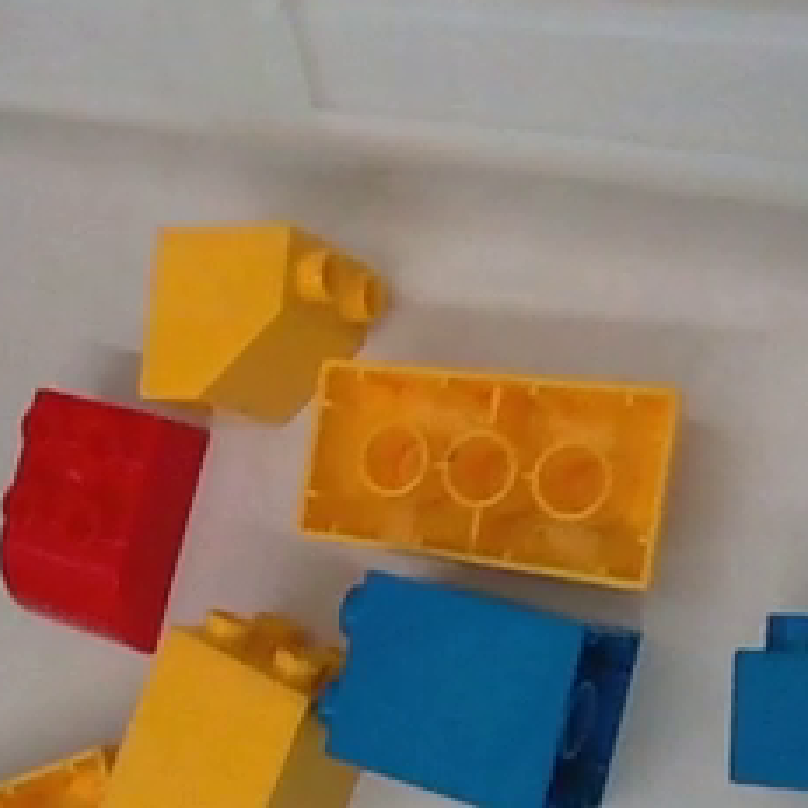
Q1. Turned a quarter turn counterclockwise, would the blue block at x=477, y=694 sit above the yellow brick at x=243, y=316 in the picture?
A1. yes

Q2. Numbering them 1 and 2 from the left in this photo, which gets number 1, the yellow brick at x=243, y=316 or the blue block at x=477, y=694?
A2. the yellow brick

